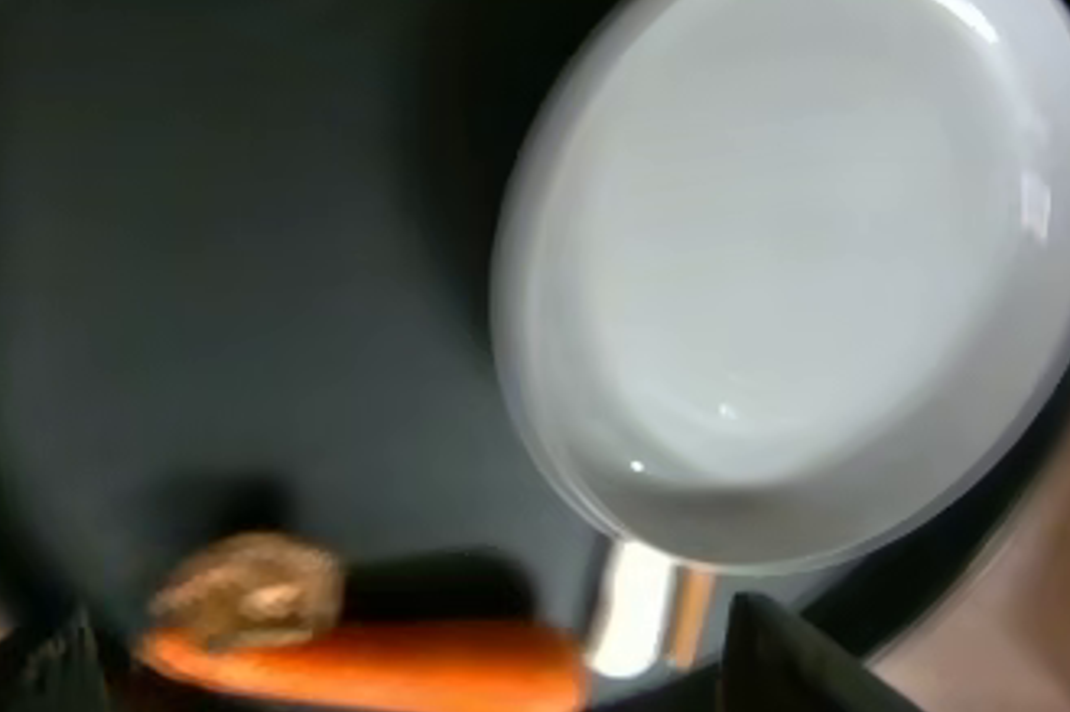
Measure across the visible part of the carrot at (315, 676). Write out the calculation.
Physical span ~ 12.8 cm
Endpoints: (164, 676), (583, 676)
Span in the image = 583 - 164 = 419 px
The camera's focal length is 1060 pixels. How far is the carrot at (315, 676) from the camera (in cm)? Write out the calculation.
Distance from the camera = focal length * physical span / span in the image = 1060 * 12.8 / 419 = 32.4 cm
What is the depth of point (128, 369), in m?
0.294
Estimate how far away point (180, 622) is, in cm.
30.2
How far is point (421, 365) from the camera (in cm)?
30.9
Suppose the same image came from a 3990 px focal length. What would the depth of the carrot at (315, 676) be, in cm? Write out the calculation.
Distance from the camera = focal length * physical span / span in the image = 3990 * 12.8 / 419 = 121.9 cm
